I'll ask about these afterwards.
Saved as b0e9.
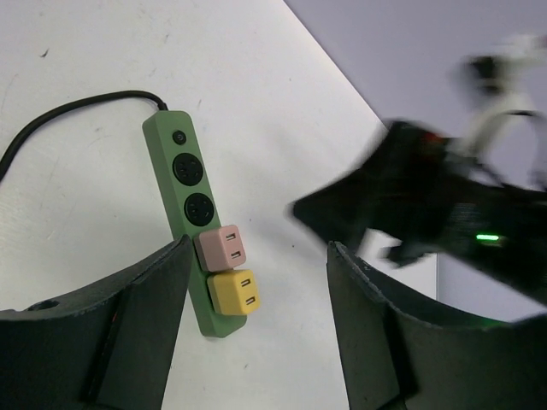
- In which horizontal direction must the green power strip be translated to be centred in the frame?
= right
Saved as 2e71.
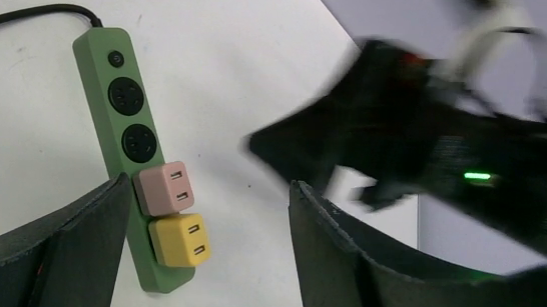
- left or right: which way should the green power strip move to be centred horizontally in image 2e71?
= right
